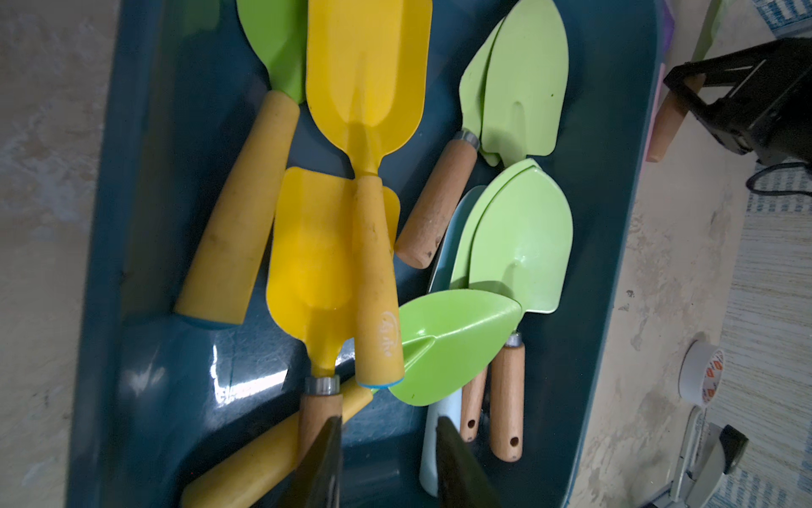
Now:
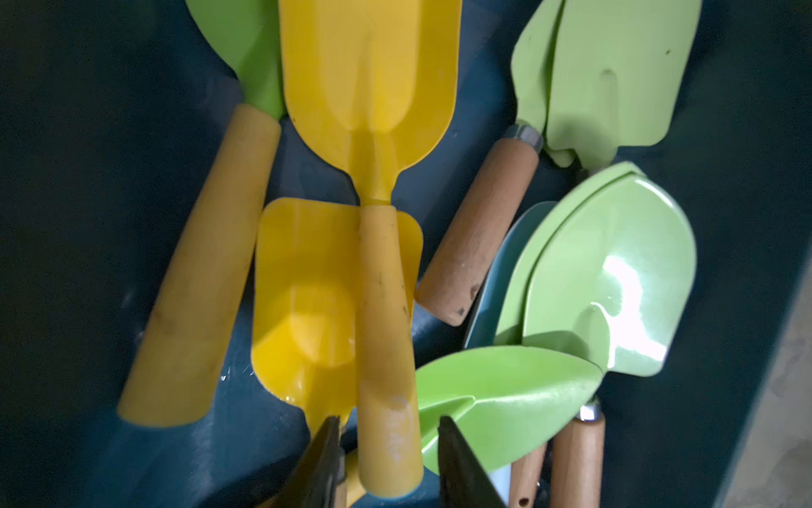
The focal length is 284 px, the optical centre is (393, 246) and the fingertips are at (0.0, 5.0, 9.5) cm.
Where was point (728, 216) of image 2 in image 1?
[588, 200]
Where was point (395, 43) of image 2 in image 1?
[383, 64]
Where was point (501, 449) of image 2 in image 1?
[455, 375]
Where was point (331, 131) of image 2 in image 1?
[335, 122]
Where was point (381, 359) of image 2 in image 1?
[375, 283]
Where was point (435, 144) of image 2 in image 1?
[408, 138]
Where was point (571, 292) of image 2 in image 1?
[500, 251]
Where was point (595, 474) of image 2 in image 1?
[519, 388]
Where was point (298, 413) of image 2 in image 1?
[300, 346]
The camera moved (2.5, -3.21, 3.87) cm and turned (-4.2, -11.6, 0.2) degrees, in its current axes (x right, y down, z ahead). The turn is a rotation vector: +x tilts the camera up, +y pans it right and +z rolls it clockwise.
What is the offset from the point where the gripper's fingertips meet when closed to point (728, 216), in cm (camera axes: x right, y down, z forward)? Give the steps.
Match in image 1: (588, 200)
Lens distortion: small
With the camera's turn undone = (588, 200) rotated by (4.2, 11.6, -0.2) degrees = (692, 166)
Parallax in y = 166 - 216 = -50 px
Pixels from centre = 166 - 246 = -80 px
Depth = (focal length * move down - pixels from centre * move ahead) / parallax = (284 * (-3.21) - (-80) * 3.87) / (-50) = (-911.64 - (-309.6)) / (-50) = -602.04 / (-50) = 12.0 cm
Right of the camera = (x - centre x) * depth / focal length = (728 - 393) * 12.0 / 284 = 14.2 cm
Down from the camera = (y - centre y) * depth / focal length = (216 - 246) * 12.0 / 284 = -1.3 cm
Offset = (right, down, depth) - fingertips = (14.2, -1.3, 12.0) - (0.0, 5.0, 9.5) = (14.2, -6.3, 2.5) cm
Would the fingertips close on that exact spot? no
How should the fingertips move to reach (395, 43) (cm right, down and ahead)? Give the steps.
Match in image 1: (383, 64)
Lens distortion: small
With the camera's turn undone = (383, 64) rotated by (4.2, 11.6, -0.2) degrees = (441, 30)
Parallax in x = 441 - 395 = 46 px
Pixels from centre = 441 - 393 = 48 px
Depth = (focal length * move right - pixels from centre * move ahead) / parallax = (284 * 2.5 - 48 * 3.87) / 46 = (710 - 185.76) / 46 = 524.24 / 46 = 11.4 cm
Right of the camera: about 0.1 cm
Down from the camera: about -7.6 cm
Offset = (right, down, depth) - fingertips = (0.1, -7.6, 11.4) - (0.0, 5.0, 9.5) = (0.1, -12.6, 1.9) cm
Would the fingertips close on that exact spot? no
